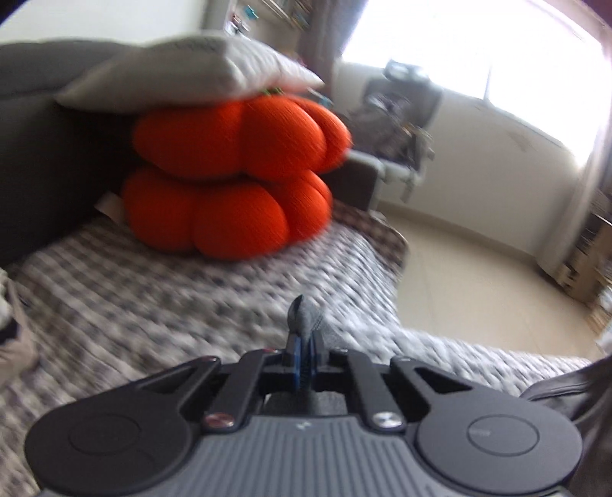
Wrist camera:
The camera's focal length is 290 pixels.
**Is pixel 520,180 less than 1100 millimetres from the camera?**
Nope

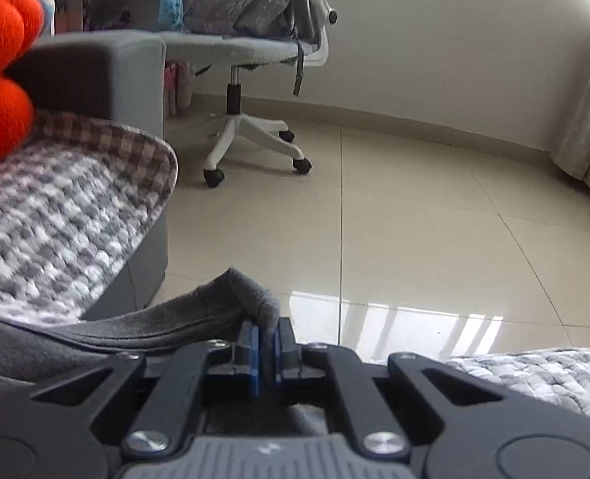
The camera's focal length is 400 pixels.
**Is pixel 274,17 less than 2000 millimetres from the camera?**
Yep

